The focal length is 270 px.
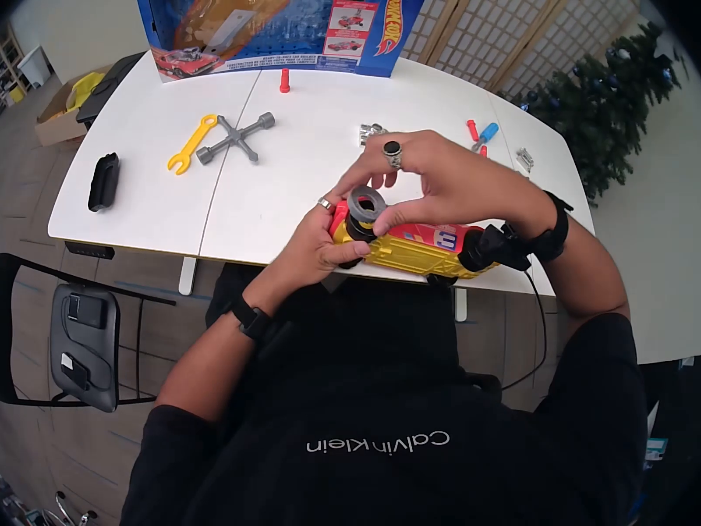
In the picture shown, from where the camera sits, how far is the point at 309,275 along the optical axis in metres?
0.307

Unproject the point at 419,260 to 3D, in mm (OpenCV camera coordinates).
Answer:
(88, -4, 336)

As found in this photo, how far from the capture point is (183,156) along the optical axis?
35.9 cm

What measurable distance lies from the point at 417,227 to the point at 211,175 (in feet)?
1.047

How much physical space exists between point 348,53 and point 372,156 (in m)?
0.418

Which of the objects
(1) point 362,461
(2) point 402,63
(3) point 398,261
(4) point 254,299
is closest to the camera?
(1) point 362,461

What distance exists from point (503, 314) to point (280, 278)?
1384 millimetres

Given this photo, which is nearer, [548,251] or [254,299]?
[548,251]

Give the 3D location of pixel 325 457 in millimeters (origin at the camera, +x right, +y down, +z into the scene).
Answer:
(-18, 157, 176)

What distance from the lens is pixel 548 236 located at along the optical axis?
0.206 m

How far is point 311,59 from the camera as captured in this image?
1.455ft

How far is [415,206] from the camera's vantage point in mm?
222

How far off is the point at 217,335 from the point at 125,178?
336 millimetres

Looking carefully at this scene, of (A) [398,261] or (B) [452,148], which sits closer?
(B) [452,148]

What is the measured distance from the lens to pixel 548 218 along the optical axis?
191 mm

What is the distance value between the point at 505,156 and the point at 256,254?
0.580 metres

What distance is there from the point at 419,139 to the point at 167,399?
0.396 metres

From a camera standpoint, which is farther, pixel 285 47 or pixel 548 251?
pixel 285 47

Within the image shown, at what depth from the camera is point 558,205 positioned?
19.6 cm

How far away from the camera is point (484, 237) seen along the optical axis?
0.860 ft

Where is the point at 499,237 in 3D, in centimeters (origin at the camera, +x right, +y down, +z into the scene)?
(15.8, -2.7, 25.2)

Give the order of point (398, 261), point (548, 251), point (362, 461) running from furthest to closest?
1. point (398, 261)
2. point (548, 251)
3. point (362, 461)

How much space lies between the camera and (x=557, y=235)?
20.1 cm
